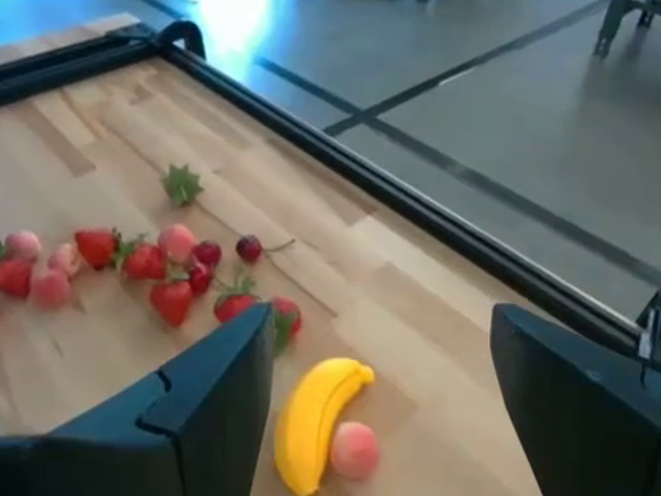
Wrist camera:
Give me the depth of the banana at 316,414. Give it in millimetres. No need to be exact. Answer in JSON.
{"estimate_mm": 324}
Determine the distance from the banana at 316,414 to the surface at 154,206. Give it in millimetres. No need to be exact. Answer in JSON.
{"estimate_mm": 286}
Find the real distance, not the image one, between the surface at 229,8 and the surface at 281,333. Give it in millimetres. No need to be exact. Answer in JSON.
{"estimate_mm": 3312}
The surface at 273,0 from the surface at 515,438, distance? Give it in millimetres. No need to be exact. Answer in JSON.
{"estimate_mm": 3491}
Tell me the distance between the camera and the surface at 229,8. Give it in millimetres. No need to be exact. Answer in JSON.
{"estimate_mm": 3231}
